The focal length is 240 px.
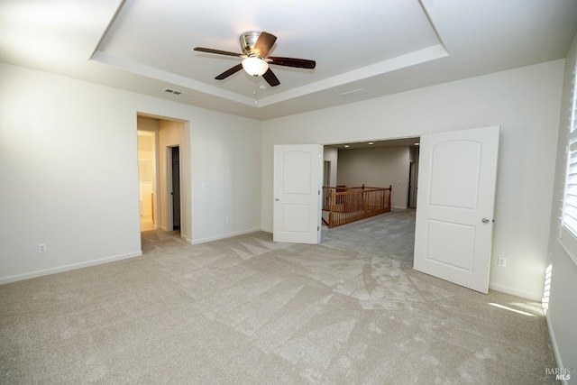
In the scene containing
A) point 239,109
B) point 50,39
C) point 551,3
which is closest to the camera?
point 551,3

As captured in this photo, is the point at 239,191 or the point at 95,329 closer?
the point at 95,329

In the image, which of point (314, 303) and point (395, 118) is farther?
point (395, 118)

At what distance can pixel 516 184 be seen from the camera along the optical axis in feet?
9.61

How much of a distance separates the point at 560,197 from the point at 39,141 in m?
6.12

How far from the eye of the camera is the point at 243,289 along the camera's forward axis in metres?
2.94

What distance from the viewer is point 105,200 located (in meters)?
3.79

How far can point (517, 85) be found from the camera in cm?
288

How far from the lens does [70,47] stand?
2.61 m

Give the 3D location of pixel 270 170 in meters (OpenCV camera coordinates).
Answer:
(-0.43, -0.53, 5.91)

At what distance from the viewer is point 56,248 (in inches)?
133

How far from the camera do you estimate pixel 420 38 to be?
257 cm

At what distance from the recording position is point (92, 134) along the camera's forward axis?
3611mm

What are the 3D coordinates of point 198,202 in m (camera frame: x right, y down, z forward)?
(-1.82, 0.20, 4.91)

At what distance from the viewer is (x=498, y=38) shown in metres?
2.31

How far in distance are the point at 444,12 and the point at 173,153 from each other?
569cm

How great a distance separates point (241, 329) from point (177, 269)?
6.02 ft

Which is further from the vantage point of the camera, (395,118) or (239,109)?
(239,109)

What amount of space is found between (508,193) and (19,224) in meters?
6.22

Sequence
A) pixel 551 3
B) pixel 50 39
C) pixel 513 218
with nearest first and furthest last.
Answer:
pixel 551 3
pixel 50 39
pixel 513 218

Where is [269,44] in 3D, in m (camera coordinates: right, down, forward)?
(-0.18, -1.36, 2.22)

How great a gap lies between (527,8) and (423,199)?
7.38 feet

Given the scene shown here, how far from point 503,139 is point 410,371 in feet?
9.56
